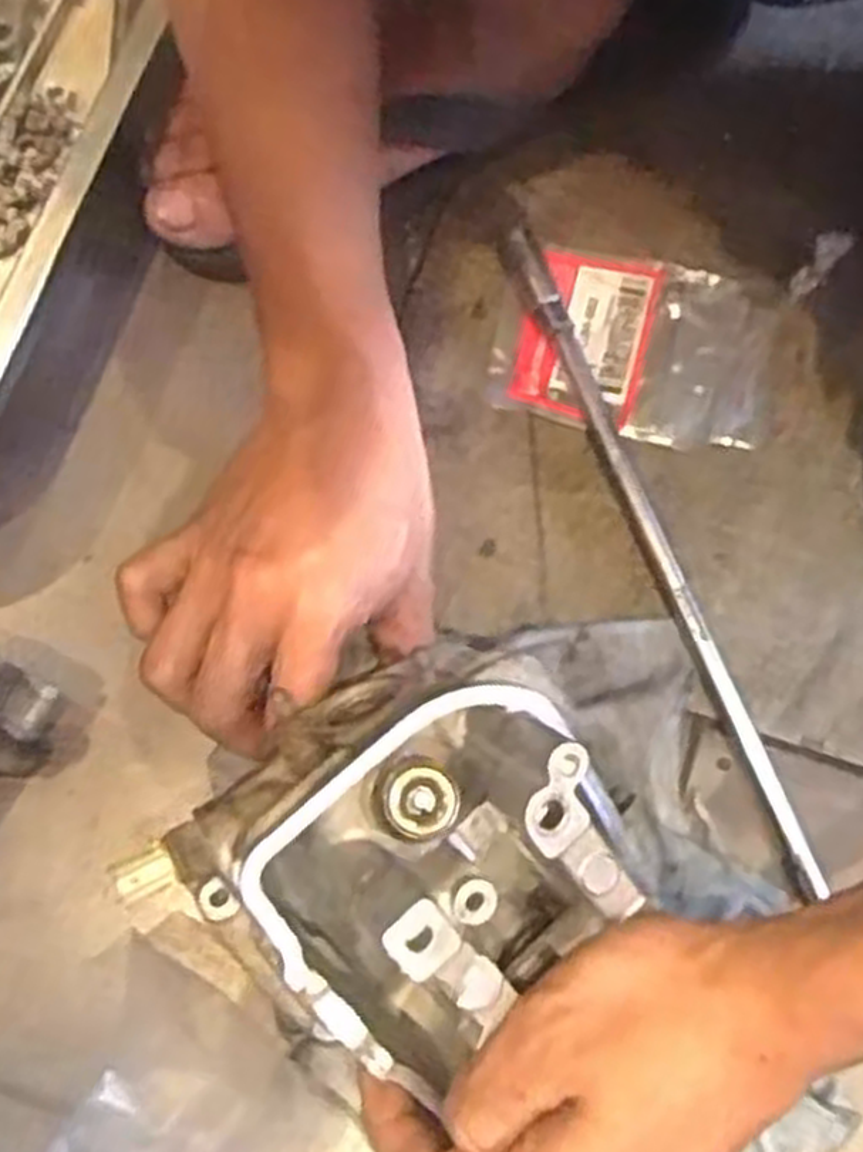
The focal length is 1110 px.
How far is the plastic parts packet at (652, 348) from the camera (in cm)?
44.7
